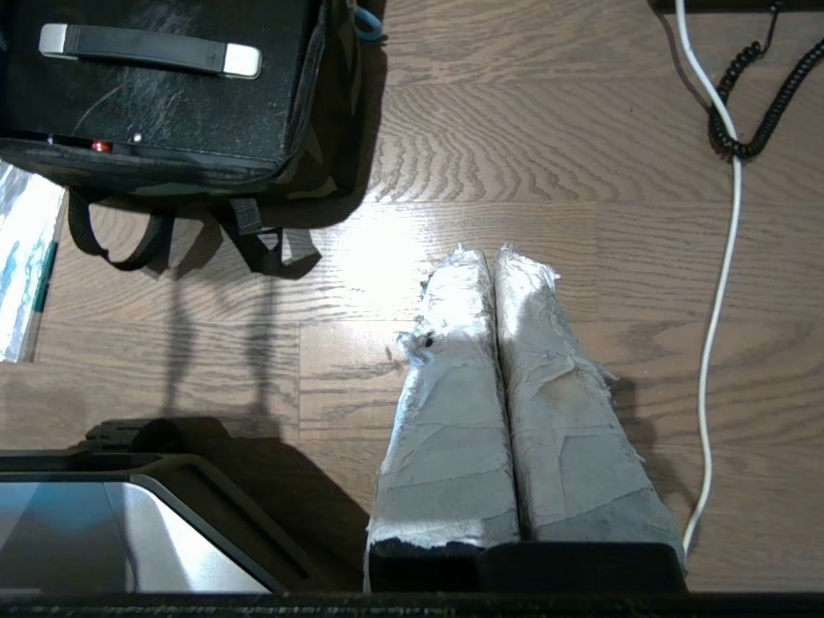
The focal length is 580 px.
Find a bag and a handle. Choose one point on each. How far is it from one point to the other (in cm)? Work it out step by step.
Bag: pixel (167, 90), depth ~ 50.2 cm
Handle: pixel (68, 41), depth ~ 49.7 cm
Gap across the image ~ 9.5 cm
Depth gap = 50.2 - 49.7 = 0.5 cm
Total distance = sqrt(gap across the image**2 + depth gap**2) = sqrt(9.5**2 + 0.5**2) = 9.5 cm
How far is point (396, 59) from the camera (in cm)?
65.0
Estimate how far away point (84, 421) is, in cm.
65.2
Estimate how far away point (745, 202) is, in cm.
62.4
